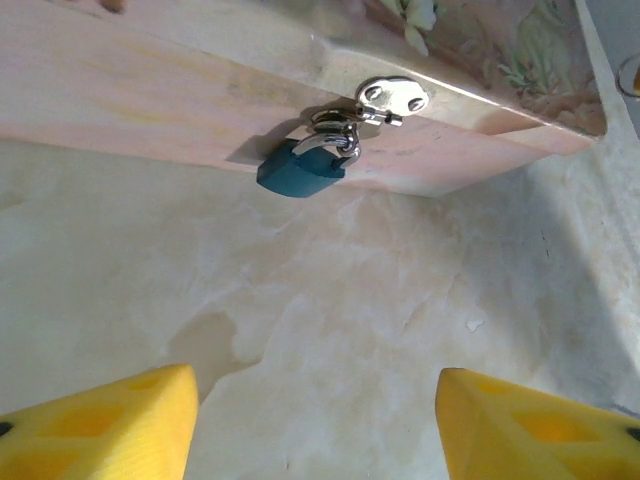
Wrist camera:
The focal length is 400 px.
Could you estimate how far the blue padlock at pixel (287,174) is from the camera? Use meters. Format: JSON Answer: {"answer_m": 0.141}
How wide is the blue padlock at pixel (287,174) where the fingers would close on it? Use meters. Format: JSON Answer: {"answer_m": 0.027}
